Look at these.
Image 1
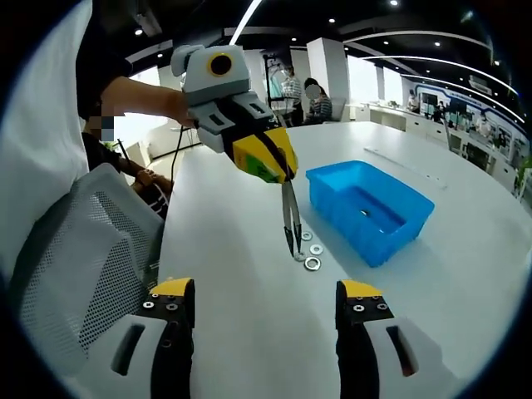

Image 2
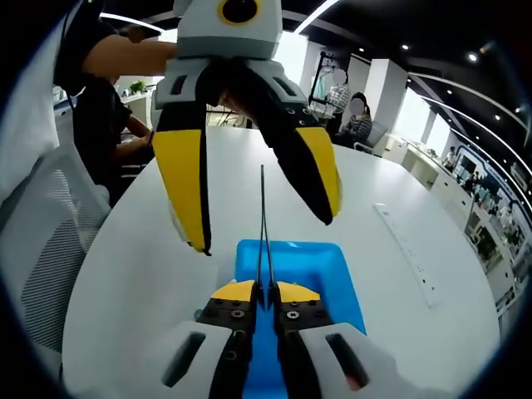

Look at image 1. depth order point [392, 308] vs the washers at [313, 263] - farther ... The washers at [313, 263].
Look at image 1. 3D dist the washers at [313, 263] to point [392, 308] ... 10.4 cm.
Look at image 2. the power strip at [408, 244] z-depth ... 29.4 cm.
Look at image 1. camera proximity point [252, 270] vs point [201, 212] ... Point [252, 270].
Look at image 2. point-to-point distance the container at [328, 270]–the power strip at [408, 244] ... 25.7 cm.
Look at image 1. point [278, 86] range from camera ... 167.5 cm.
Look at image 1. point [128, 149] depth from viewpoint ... 282.4 cm.
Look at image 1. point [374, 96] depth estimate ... 385.1 cm.
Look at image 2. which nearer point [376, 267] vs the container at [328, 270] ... The container at [328, 270].
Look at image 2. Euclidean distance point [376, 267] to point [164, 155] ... 31.6 cm.
